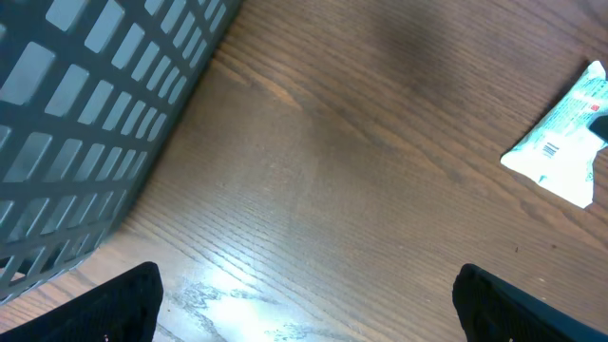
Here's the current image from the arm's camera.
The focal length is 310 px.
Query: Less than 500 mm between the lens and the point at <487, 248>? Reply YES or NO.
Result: YES
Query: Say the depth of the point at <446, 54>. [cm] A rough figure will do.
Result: The point at <446, 54> lies at roughly 32 cm from the camera.
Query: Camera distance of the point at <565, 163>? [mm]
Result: The range from the camera to the point at <565, 163> is 314 mm.
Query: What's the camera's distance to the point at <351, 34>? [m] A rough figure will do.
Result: The distance between the lens and the point at <351, 34> is 0.32 m.
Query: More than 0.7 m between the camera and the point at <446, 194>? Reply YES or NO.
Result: NO
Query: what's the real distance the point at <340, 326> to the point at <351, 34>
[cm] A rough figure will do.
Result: Going straight from the point at <340, 326> to the point at <351, 34> covers 30 cm.
